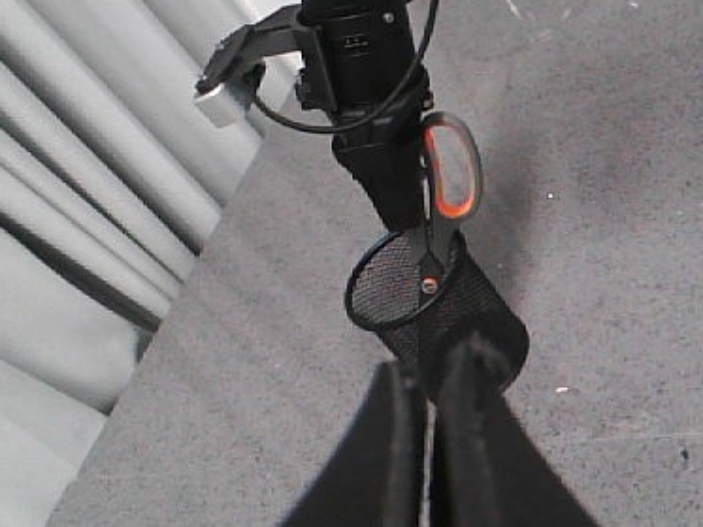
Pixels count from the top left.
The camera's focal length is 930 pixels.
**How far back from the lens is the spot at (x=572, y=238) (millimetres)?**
664 millimetres

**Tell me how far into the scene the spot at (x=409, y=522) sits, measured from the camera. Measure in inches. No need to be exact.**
3 inches

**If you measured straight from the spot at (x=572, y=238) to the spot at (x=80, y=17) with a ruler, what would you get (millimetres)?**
563 millimetres

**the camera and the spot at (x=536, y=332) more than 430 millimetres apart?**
Yes

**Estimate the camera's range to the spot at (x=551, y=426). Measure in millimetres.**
565 millimetres

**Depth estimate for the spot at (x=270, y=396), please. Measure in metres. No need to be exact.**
0.75 metres

